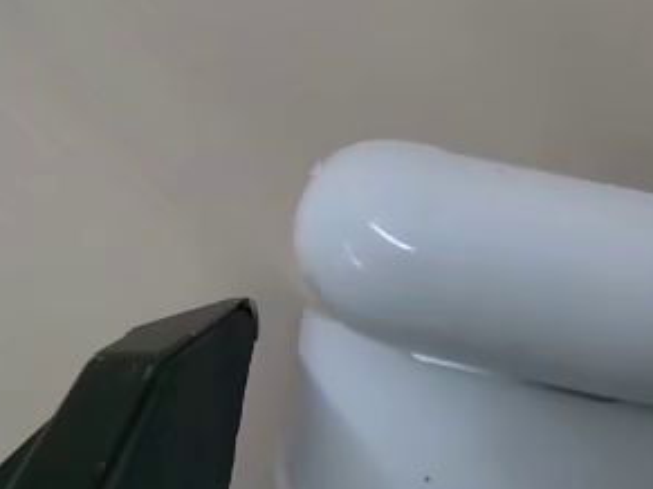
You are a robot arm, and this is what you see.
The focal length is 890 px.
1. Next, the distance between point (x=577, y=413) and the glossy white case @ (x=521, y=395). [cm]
Roughly 0.6 cm.
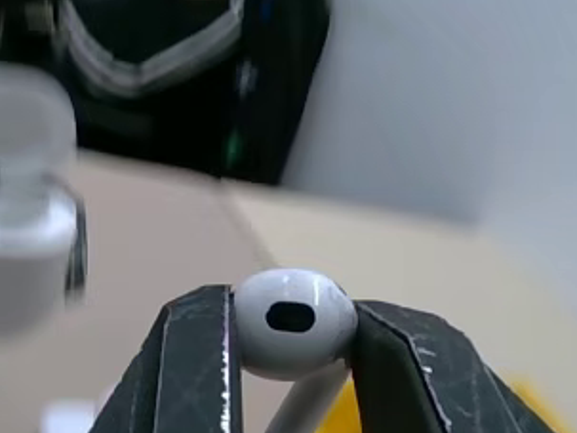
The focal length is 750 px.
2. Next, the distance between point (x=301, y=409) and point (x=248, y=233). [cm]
Roughly 62.9 cm.
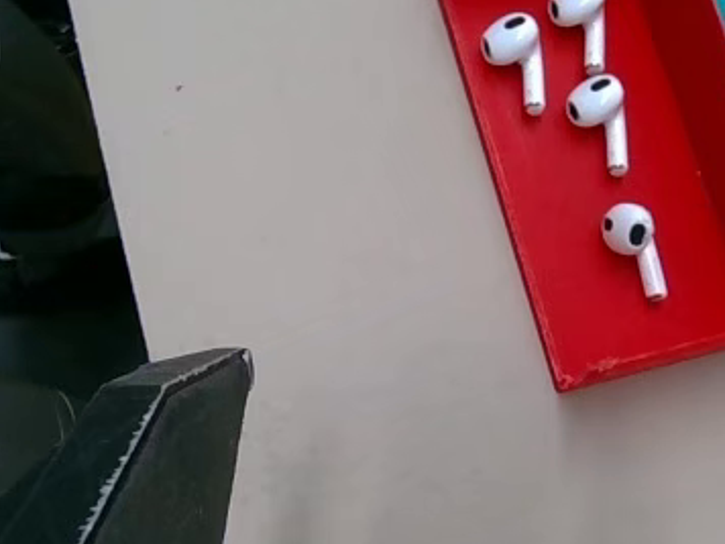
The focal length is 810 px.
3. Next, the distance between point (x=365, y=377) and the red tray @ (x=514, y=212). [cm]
Roughly 6.7 cm.
